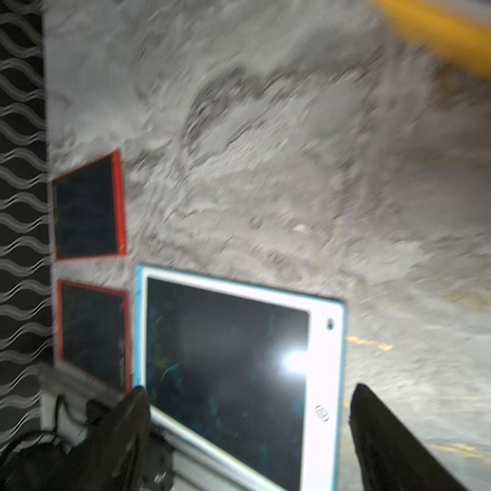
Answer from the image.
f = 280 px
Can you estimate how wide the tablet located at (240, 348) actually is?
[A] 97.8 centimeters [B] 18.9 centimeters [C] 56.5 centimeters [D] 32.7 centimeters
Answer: [B]
